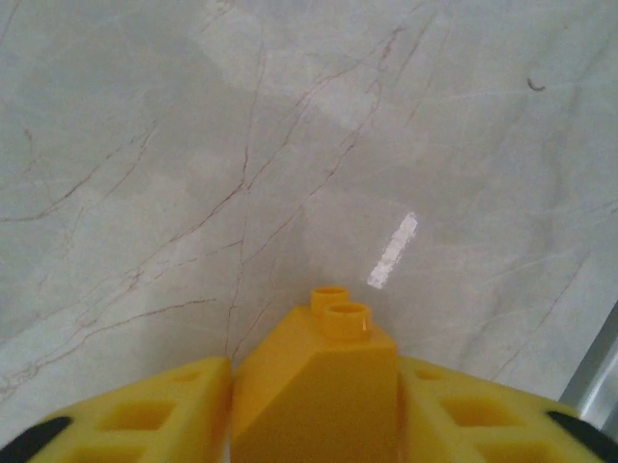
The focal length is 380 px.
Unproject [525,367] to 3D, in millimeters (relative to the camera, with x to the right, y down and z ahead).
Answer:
(65, 39, 110)

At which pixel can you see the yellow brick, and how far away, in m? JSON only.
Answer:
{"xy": [319, 386], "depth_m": 0.068}

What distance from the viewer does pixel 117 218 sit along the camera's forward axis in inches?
3.54

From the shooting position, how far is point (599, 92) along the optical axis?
0.107 metres

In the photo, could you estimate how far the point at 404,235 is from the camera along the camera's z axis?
0.101 m

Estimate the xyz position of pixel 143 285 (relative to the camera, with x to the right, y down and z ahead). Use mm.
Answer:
(-39, 13, 92)

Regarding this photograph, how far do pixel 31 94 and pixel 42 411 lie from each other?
75mm

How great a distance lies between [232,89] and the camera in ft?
0.301

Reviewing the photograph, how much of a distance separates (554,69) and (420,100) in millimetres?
41

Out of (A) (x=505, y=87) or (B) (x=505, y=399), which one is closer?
(B) (x=505, y=399)

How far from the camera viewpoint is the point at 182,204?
9.2 cm

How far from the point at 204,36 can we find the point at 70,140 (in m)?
0.040

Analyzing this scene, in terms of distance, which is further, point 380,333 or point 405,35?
point 405,35

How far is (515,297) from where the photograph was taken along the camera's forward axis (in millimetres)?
108

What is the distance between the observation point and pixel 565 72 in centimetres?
10.5

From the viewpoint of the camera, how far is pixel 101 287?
0.298 feet

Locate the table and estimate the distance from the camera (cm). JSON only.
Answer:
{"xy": [290, 145], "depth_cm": 9.5}

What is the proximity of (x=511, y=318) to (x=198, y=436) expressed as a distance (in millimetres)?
90

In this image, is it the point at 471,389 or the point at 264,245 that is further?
the point at 264,245
